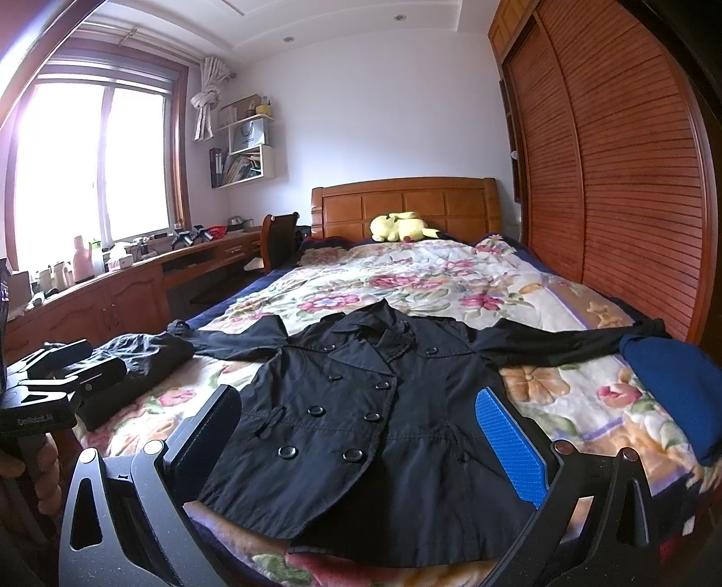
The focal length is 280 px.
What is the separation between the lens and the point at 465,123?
168.4 centimetres

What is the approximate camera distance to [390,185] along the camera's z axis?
192.8 centimetres

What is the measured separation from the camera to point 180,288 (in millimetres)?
1407

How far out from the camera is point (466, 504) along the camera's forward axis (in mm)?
178

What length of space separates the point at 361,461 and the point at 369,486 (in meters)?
0.029

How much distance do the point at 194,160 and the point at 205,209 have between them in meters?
0.419

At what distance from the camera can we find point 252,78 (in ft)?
5.825

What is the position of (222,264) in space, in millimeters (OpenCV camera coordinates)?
(-884, -280, 1687)

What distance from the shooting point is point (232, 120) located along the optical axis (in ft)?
5.951

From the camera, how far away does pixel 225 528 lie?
0.165 m

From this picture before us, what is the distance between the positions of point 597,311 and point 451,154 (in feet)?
5.960

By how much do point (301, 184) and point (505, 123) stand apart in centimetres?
167.9

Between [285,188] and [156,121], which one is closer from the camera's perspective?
[156,121]

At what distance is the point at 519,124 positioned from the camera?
4.210ft

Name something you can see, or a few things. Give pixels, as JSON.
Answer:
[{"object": "blue garment", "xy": [677, 398]}]

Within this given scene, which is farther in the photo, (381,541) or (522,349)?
(522,349)

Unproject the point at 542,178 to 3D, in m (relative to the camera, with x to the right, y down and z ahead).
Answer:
(0.993, -0.701, 1.191)
